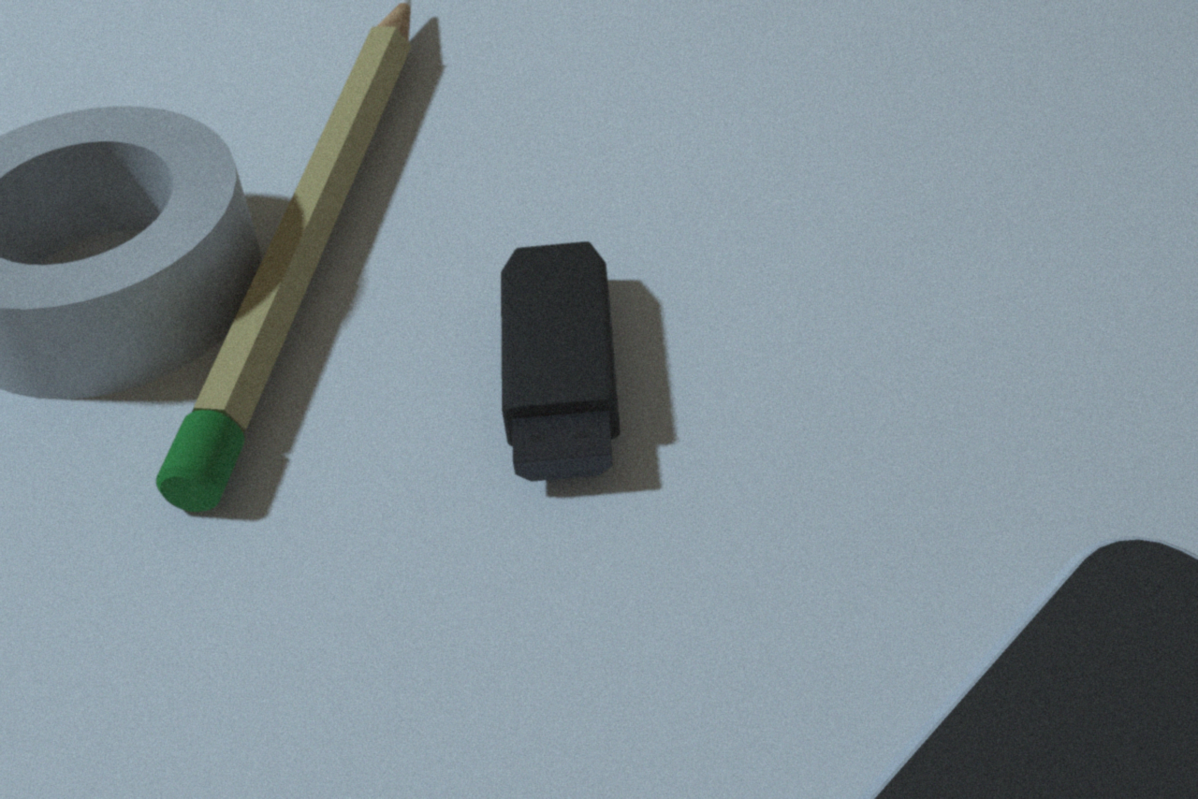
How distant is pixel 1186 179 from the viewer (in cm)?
27.7

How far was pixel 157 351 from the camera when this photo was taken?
259mm

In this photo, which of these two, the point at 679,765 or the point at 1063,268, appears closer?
the point at 679,765

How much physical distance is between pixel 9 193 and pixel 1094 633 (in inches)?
7.28

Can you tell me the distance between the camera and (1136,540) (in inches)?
8.37

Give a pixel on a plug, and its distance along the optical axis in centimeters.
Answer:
[558,362], 24.4 centimeters

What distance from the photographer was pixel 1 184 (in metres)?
0.272

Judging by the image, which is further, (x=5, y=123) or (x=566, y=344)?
(x=5, y=123)

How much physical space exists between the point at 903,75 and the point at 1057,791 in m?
0.157

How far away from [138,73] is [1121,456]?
0.202 metres

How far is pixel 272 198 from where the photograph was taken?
0.962 feet

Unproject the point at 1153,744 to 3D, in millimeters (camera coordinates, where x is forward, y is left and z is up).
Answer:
(191, -64, -40)

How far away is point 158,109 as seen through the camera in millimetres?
282

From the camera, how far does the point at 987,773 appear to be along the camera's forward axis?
190mm

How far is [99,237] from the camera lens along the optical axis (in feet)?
0.949

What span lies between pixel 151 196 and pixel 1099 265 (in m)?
0.158

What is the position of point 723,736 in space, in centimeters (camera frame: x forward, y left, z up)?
(20.6, -1.5, -4.2)

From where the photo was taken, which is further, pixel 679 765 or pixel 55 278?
pixel 55 278
